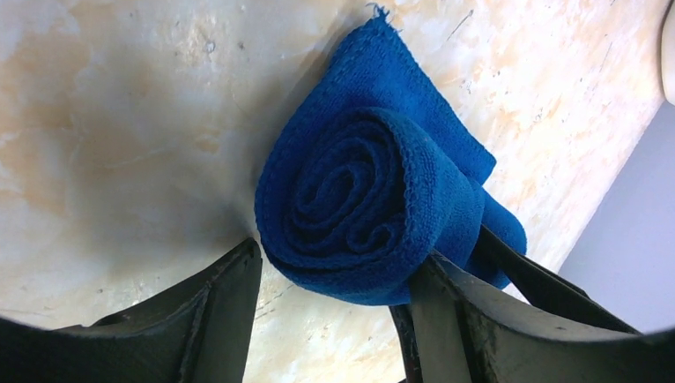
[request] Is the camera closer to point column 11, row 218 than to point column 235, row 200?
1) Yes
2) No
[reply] 1
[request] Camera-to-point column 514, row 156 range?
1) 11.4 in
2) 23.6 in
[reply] 1
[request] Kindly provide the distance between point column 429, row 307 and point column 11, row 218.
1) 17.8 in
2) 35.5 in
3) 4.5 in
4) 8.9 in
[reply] 3
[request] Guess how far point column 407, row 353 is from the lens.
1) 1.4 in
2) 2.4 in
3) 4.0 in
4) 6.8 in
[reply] 4
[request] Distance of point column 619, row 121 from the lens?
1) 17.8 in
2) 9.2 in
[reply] 1
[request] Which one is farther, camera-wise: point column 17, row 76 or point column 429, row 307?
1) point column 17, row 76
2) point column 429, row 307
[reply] 2
